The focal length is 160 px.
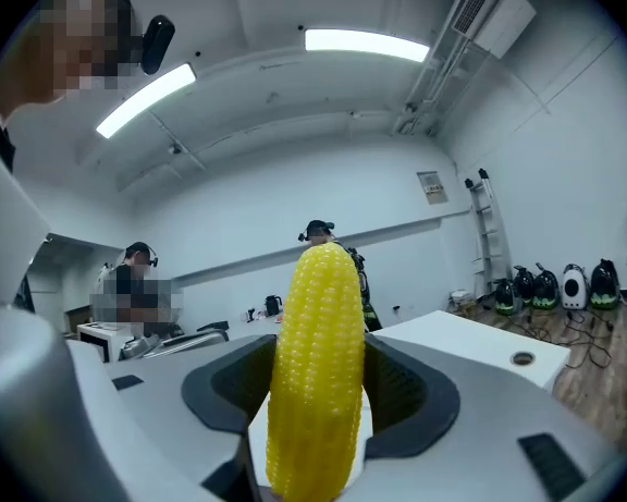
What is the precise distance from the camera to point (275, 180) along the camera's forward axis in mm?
2107

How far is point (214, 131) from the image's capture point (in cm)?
180.2

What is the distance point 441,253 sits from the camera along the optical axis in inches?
79.31

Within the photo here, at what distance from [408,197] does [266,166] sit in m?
2.051

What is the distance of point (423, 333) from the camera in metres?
0.523

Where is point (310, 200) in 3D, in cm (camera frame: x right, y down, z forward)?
(-3.7, -64.3, 206.3)

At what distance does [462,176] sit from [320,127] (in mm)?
2416

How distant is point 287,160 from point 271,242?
3.868 ft

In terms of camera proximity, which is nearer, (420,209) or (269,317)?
(269,317)

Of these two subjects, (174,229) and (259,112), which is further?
(174,229)

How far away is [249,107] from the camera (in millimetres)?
1638

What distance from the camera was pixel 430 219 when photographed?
203.3 centimetres

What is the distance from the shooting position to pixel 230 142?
1.917 meters

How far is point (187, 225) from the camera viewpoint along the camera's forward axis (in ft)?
6.742

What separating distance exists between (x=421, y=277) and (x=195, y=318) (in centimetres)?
321.3

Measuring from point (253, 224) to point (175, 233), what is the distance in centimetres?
126.9

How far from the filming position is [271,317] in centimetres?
164.6

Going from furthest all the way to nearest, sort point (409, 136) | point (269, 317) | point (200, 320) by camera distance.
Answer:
point (409, 136)
point (200, 320)
point (269, 317)

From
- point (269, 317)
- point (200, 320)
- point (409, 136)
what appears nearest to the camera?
point (269, 317)

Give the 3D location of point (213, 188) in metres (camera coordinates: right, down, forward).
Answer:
(-1.445, -0.900, 2.113)

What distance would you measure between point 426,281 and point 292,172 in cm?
237.4

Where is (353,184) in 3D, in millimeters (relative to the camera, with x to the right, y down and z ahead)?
(528, -892, 2083)

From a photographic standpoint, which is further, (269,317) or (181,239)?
(181,239)
